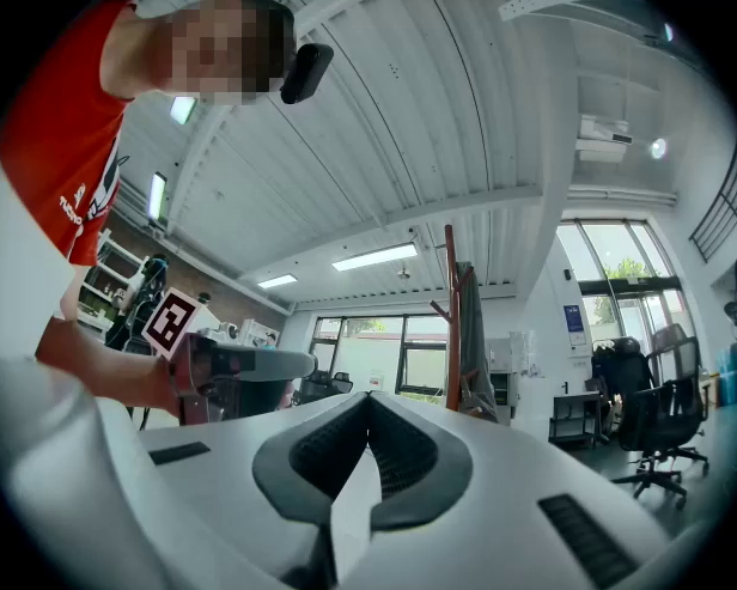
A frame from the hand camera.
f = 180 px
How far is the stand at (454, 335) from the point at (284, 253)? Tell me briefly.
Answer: Estimated: 303 centimeters.
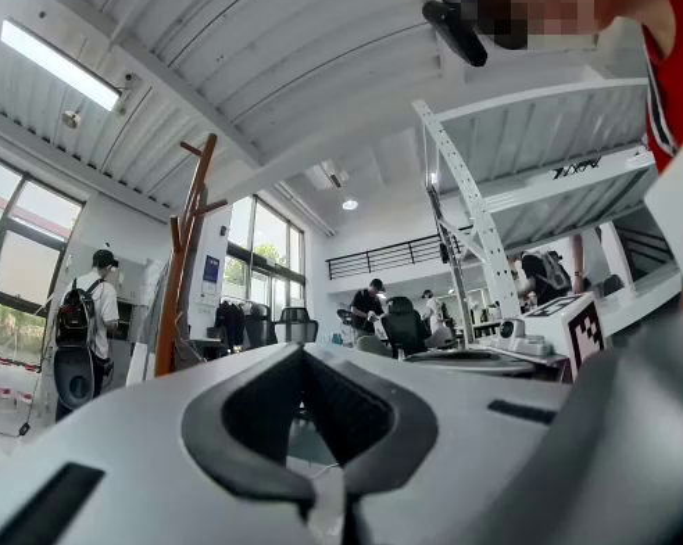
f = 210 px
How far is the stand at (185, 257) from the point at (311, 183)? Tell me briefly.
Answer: Estimated: 584 centimeters.
